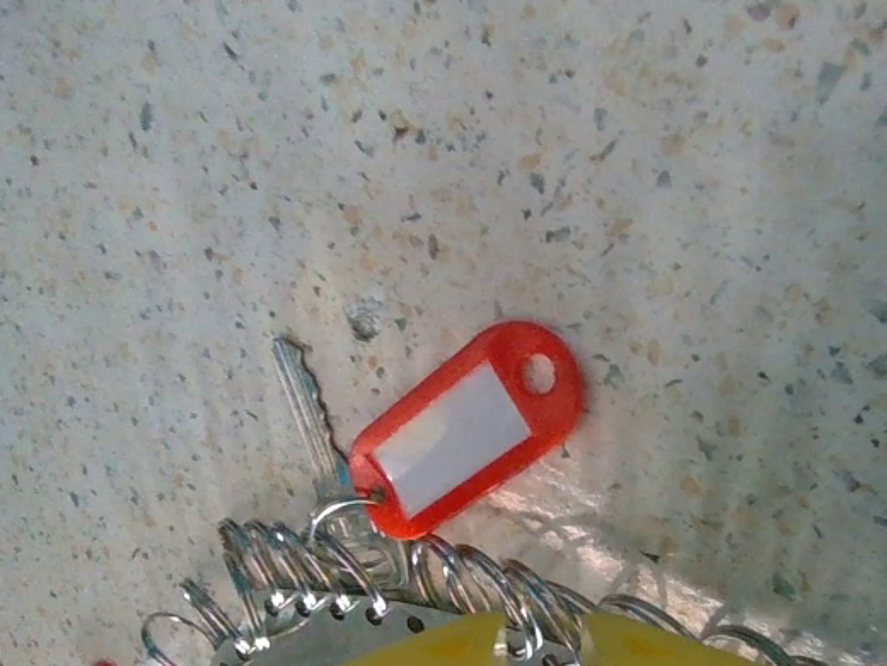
If someone pokes the left side of the red tag at pixel x=468, y=426 from the camera's perspective, does it slide farther or closer with respect to the keys at pixel x=304, y=407? farther
Which way should a wrist camera swing, right or left, to re-center its view from the keys at pixel x=304, y=407 to the red tag at pixel x=468, y=426? right
